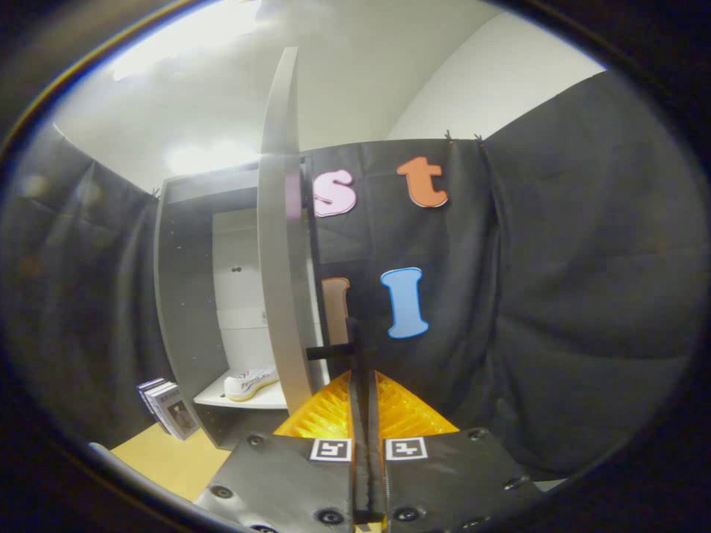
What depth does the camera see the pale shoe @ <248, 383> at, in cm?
~46.8 centimeters.
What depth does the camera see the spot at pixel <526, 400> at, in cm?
~60.2 centimeters.
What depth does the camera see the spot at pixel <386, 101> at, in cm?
~178.7 centimeters.
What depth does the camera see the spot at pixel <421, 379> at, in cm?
~86.7 centimeters.
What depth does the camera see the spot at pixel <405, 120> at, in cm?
~193.1 centimeters.
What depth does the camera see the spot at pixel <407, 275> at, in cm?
~89.7 centimeters.
